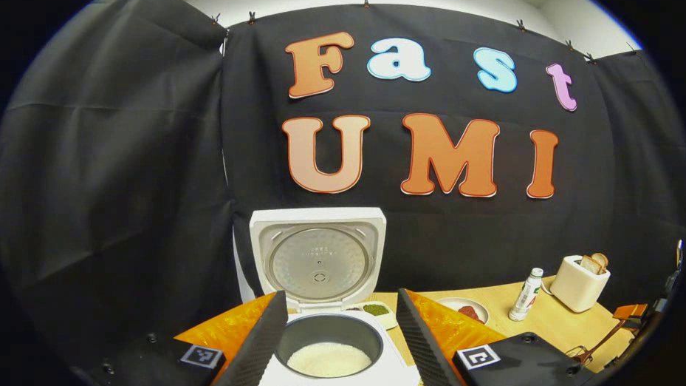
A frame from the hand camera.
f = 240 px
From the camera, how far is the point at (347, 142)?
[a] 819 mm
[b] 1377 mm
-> a
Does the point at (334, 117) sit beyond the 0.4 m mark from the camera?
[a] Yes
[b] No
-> a
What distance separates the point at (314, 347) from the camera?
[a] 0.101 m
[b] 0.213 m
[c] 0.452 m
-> c
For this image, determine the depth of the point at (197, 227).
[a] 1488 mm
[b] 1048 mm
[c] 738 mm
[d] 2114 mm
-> c
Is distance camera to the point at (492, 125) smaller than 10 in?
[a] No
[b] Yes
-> a
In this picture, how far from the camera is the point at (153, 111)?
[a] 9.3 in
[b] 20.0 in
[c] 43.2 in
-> b
